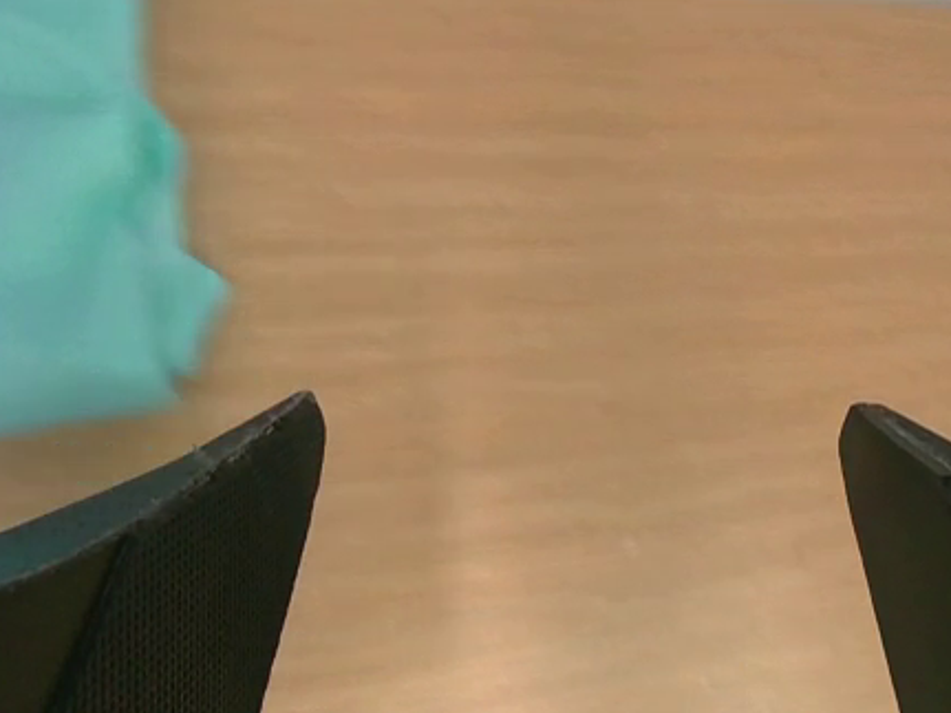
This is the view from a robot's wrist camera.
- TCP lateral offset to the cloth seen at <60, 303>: Left: 0.202 m.
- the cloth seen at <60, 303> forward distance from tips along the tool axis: 0.129 m.
